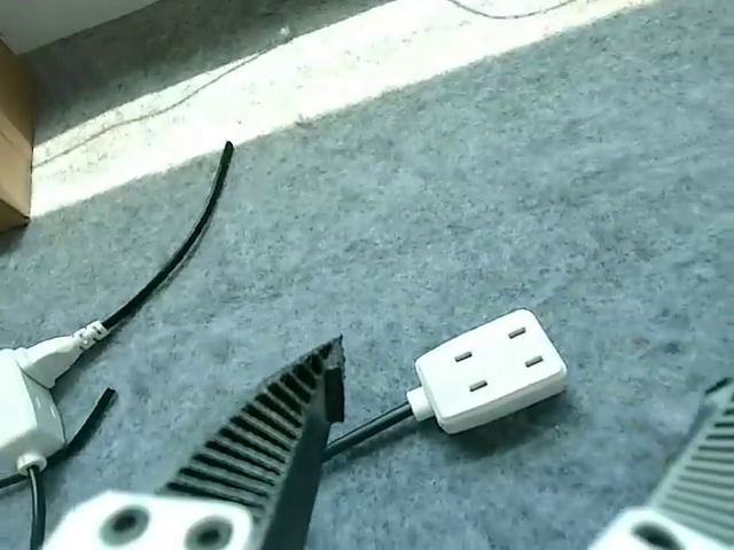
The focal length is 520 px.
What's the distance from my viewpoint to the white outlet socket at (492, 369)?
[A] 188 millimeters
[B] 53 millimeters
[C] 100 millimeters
[A]
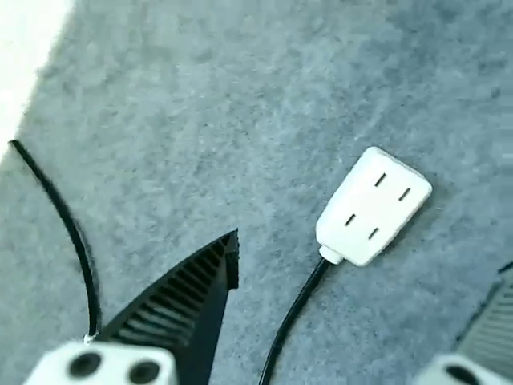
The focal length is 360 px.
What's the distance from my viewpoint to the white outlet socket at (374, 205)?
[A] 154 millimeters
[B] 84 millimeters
[A]
